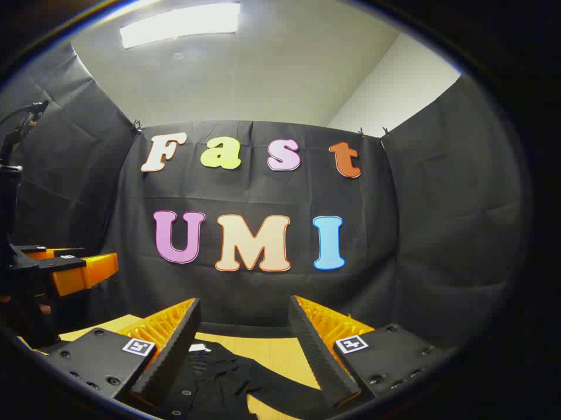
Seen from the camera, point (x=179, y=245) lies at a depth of 83.8 cm.
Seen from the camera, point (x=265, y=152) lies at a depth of 108.0 cm.
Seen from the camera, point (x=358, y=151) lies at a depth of 116.7 cm.
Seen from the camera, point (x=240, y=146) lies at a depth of 107.2 cm.
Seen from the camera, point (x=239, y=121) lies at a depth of 114.1 cm.
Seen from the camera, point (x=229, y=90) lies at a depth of 167.3 cm.
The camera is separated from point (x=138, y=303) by 69.2 cm.
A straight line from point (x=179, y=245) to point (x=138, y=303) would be 46.2 cm long.
